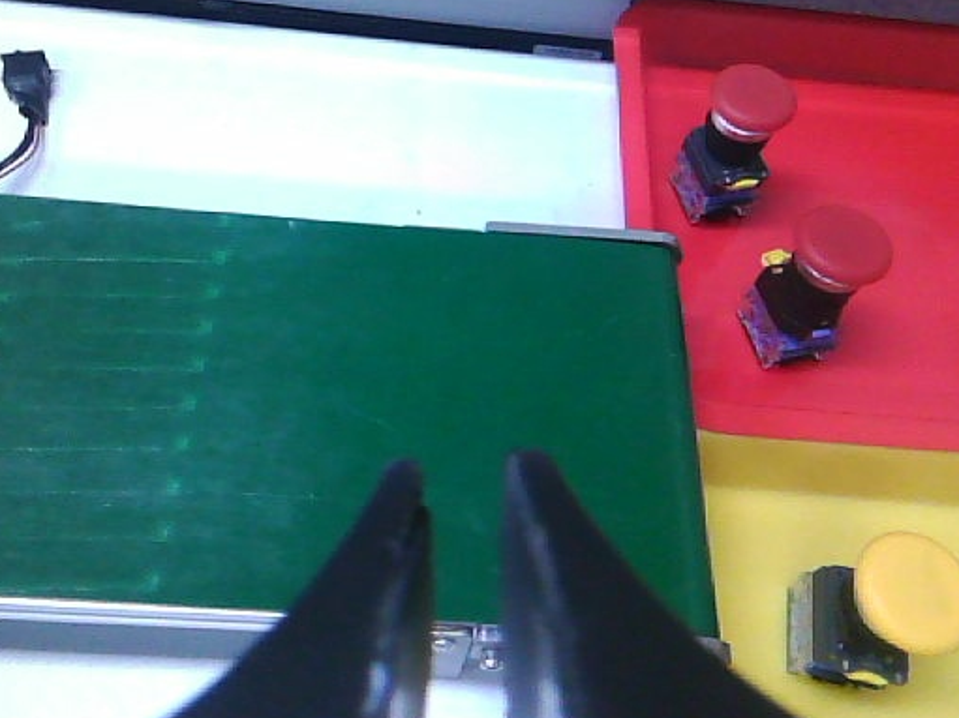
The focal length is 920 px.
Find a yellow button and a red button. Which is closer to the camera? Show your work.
Yellow button: pixel (914, 595), depth ≈ 29.3 cm
Red button: pixel (845, 248), depth ≈ 36.4 cm
Compare the depths: 29.3 < 36.4
Closer: yellow button
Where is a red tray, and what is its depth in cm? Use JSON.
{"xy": [931, 128], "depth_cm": 51.1}
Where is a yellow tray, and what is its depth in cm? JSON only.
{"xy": [798, 507], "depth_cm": 38.4}
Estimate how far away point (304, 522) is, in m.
0.30
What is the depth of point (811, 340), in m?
0.40
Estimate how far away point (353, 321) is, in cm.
33.7
